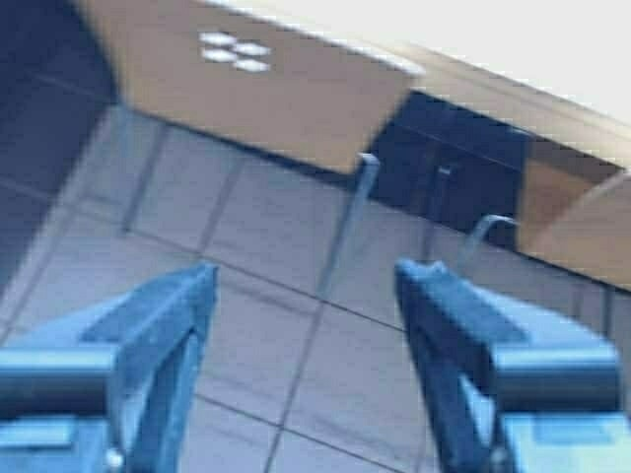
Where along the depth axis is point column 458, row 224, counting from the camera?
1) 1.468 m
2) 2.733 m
1
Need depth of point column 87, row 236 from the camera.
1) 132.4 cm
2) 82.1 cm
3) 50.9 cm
1
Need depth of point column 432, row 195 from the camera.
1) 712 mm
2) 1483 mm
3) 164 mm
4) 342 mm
2
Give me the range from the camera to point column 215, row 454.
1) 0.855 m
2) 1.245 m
2
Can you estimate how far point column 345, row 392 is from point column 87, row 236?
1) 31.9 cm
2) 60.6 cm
2
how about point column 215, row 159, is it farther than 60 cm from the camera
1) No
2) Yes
2
